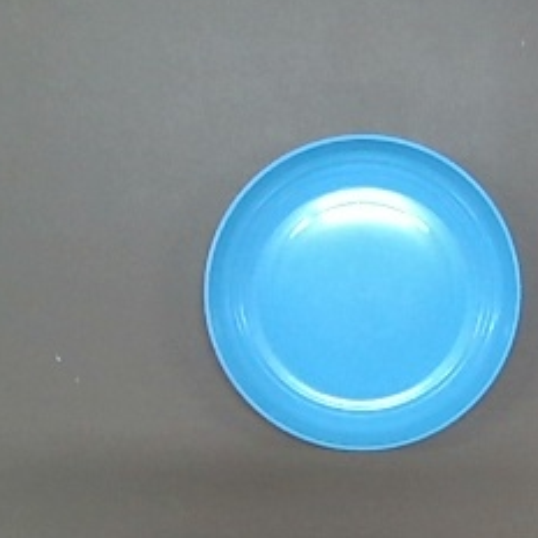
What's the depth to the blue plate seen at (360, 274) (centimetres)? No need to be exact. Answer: 58cm
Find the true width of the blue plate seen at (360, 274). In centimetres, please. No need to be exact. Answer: 20cm
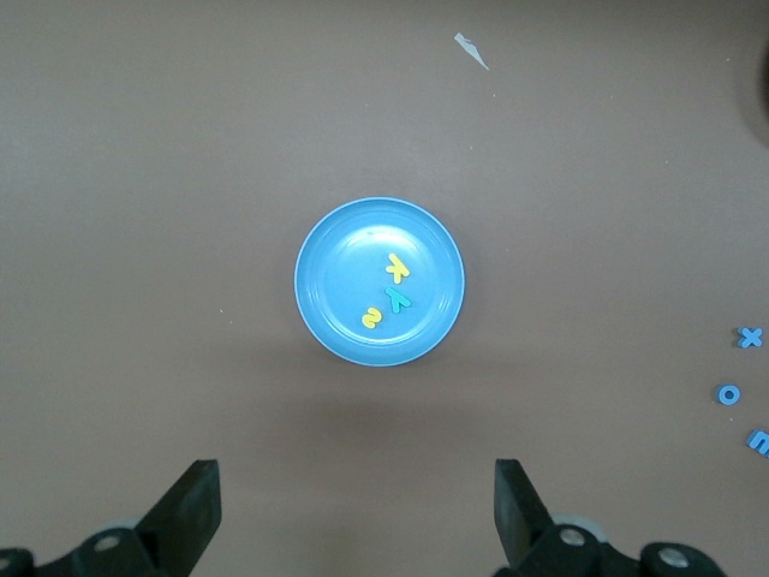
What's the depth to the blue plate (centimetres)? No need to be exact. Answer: 56cm
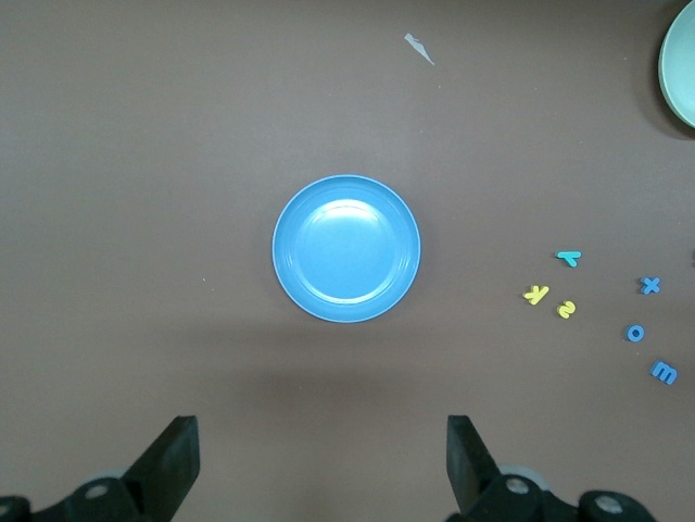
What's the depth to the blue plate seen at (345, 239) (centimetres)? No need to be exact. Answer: 58cm
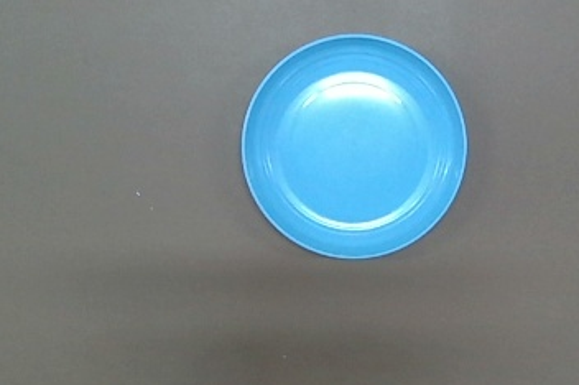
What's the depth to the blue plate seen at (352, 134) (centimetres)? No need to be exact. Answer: 58cm
